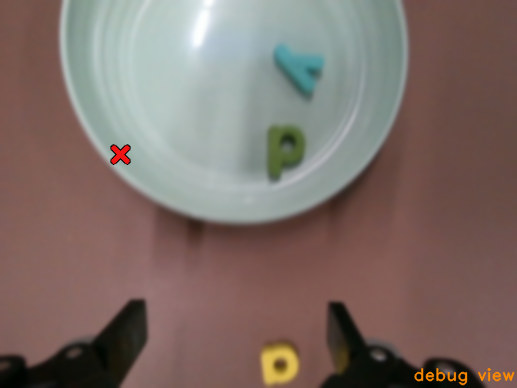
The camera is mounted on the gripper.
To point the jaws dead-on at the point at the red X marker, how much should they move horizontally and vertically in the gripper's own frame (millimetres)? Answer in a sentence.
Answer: Translate 70 mm to the left and 81 mm up.
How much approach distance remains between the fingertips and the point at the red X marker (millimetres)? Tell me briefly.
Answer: 26 mm along the approach axis.
